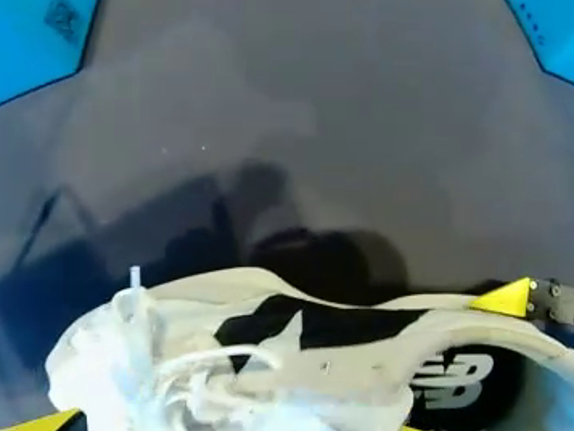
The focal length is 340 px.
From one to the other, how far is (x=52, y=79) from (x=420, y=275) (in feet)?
1.078

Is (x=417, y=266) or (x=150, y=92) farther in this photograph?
(x=150, y=92)

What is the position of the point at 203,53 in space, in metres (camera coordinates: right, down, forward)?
(-0.055, -0.125, 0.233)

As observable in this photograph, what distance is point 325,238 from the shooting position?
203mm

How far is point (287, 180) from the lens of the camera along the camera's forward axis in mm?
211

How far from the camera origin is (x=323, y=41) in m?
0.230

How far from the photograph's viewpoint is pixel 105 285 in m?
0.203

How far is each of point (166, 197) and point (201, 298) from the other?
90mm

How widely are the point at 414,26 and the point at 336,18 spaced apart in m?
0.062

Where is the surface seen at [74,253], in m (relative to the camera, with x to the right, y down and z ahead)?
(-0.150, 0.022, 0.209)

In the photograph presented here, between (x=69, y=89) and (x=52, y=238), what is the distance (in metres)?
0.133

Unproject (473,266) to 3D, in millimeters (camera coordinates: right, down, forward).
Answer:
(123, 25, 197)

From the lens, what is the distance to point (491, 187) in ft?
0.675

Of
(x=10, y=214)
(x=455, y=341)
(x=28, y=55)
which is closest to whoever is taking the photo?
(x=455, y=341)

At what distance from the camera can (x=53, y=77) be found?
0.235 meters

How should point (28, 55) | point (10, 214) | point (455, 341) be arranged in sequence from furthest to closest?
point (10, 214)
point (28, 55)
point (455, 341)

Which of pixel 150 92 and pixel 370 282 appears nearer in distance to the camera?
pixel 370 282

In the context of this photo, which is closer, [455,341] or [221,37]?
[455,341]

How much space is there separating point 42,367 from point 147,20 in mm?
305

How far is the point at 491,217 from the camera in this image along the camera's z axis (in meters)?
0.202

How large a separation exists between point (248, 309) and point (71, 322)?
0.502 ft

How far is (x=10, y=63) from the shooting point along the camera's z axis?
196 millimetres

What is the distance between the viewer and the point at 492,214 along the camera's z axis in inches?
7.96
